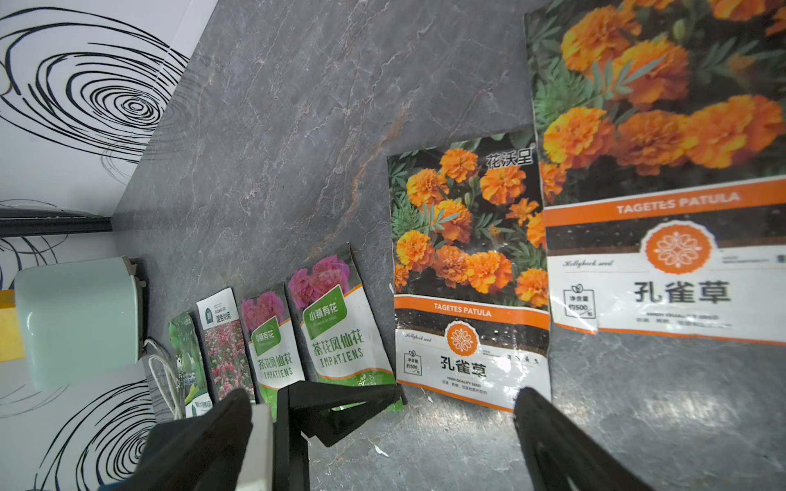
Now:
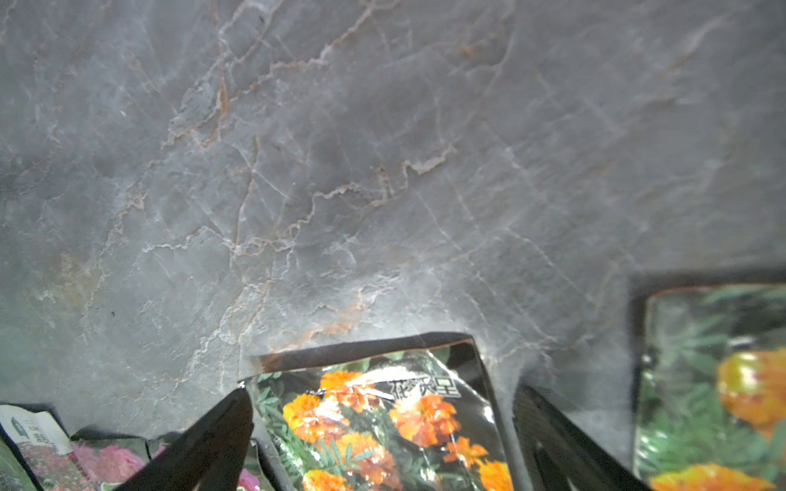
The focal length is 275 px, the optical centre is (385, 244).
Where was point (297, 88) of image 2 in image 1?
[376, 23]
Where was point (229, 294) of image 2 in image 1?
[342, 141]
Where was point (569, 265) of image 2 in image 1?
[489, 42]
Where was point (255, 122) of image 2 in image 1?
[360, 45]
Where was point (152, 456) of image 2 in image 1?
[286, 294]
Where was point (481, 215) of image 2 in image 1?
[450, 38]
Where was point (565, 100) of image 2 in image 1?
out of view
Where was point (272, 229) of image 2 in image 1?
[364, 92]
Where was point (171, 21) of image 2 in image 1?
[332, 21]
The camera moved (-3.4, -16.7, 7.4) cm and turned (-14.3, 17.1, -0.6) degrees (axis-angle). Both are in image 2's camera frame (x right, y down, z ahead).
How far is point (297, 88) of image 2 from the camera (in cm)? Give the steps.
Same point in image 1: (376, 23)
Lens distortion: small, but non-square pixels can throw off triangulation
Estimated depth ≈ 8.8 cm
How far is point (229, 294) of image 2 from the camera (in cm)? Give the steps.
Same point in image 1: (342, 141)
Lens distortion: small
Corrected for the turn = (342, 141) rotated by (14.3, -17.1, 0.6) degrees = (238, 34)
Disparity in y = 34 − 294 = -260 px
Pixels from centre = 34 − 244 = -210 px
Depth = (focal length × move down − pixels from centre × move ahead) ÷ disparity = (275 × (-16.7) − (-210) × 7.4) ÷ (-260) = (-4592.5 − (-1554)) ÷ (-260) = -3038.5 ÷ (-260) = 11.7 cm
